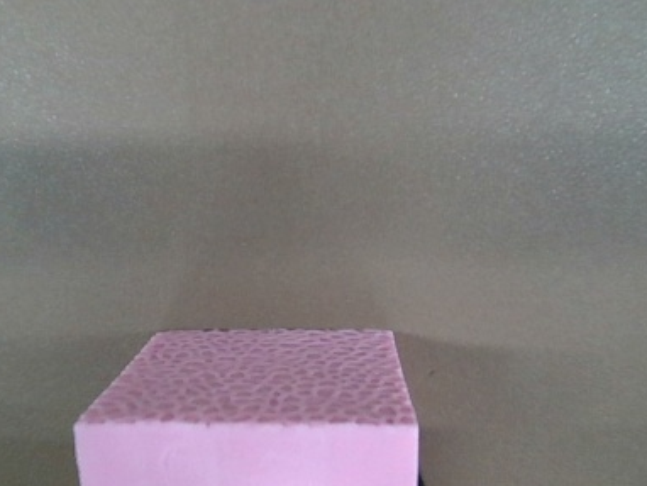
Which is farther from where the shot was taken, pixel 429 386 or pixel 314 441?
pixel 429 386

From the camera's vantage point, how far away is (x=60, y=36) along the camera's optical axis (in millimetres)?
158

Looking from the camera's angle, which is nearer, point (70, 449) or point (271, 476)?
point (271, 476)

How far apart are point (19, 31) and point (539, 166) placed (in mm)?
130

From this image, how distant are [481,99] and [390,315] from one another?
57 millimetres

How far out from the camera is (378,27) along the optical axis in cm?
15.4

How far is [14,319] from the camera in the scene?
0.170 meters

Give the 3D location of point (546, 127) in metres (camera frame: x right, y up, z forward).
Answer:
(0.052, 0.027, 0.155)

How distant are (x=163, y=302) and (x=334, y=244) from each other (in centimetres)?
4.6

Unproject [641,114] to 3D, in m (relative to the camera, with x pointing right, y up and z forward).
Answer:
(0.074, 0.030, 0.154)

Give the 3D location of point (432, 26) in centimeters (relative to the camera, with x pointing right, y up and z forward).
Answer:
(2.5, 5.0, 15.3)

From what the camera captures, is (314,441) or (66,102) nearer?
(314,441)

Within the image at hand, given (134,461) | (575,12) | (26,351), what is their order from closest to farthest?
(134,461), (575,12), (26,351)

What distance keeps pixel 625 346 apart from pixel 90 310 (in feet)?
0.445

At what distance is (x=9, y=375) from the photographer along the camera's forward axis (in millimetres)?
173

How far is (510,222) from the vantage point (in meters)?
0.160

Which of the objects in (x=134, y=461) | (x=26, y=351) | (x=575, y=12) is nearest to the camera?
(x=134, y=461)

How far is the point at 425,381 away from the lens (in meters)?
0.167

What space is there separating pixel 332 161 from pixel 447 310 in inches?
1.84

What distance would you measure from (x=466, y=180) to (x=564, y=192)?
2.4cm

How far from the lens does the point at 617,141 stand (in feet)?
0.509

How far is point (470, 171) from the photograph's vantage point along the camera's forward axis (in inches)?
6.22

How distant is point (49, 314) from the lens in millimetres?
170
